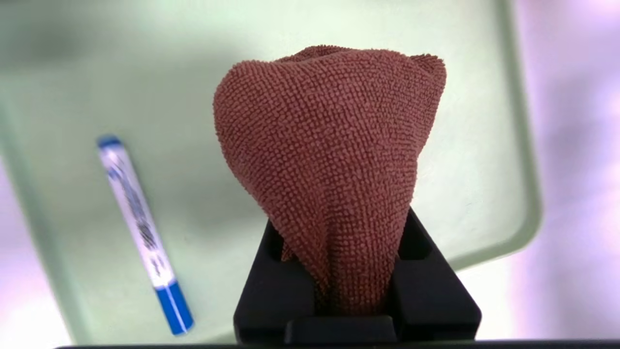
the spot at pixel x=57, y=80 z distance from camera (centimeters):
21.2
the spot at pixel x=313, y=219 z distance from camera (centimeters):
7.8
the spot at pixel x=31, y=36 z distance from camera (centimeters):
20.7
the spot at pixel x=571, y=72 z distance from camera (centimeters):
28.7
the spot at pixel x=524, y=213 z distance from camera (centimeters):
28.2
